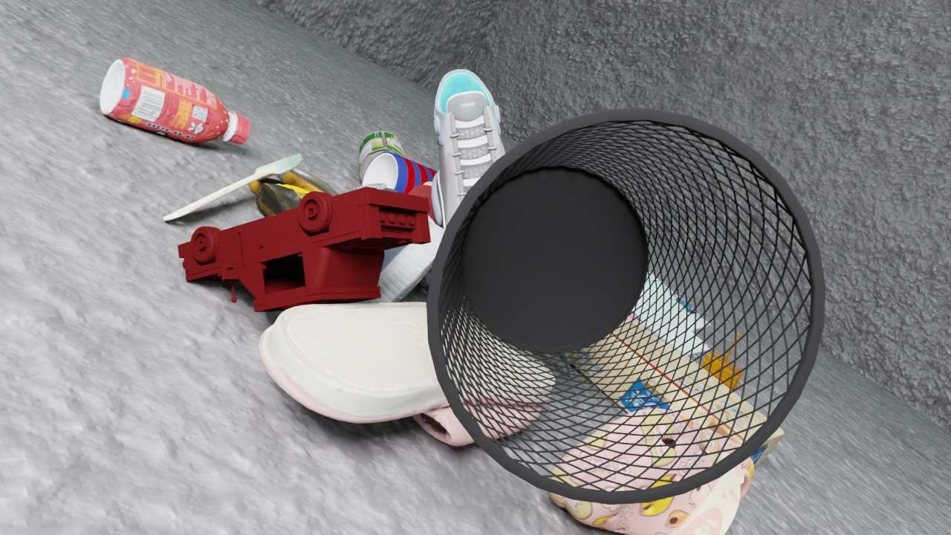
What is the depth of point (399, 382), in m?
0.42
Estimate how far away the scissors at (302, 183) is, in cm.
72.9
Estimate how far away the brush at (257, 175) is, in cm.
60.6
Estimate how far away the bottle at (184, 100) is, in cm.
68.6
